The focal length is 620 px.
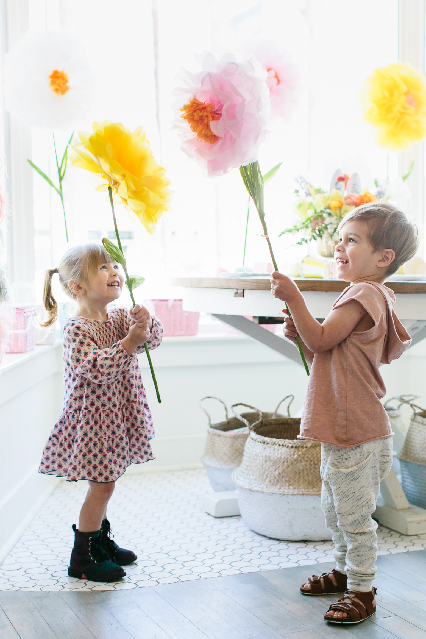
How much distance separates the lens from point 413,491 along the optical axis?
7.18ft

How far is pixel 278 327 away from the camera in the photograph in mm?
3116

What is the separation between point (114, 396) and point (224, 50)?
0.92m

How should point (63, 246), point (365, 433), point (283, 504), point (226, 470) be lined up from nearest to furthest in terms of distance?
point (365, 433)
point (283, 504)
point (226, 470)
point (63, 246)

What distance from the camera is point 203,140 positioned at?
1.15 metres

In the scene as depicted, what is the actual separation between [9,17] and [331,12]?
1589 mm

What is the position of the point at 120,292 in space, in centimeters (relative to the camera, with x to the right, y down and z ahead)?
(-25, -7, 170)

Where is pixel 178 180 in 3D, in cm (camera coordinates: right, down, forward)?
(-16, -67, 300)

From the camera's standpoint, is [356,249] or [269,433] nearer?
[356,249]

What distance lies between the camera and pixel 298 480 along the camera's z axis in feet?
6.26

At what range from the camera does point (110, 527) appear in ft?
6.53

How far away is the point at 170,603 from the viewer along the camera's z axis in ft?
5.05

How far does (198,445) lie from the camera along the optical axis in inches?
113

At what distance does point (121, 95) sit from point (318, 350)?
1.96 metres

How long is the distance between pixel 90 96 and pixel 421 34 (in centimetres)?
181

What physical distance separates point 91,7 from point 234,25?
681mm

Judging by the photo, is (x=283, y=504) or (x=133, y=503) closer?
(x=283, y=504)

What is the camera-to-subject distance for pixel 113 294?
1.69 m

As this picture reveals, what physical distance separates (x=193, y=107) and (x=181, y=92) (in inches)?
1.9

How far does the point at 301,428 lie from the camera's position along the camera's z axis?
144 cm

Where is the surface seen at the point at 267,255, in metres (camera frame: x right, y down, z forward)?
(0.27, -0.32, 3.10)

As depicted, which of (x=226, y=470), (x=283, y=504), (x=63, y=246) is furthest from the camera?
(x=63, y=246)

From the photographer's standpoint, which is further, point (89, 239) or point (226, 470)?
point (89, 239)
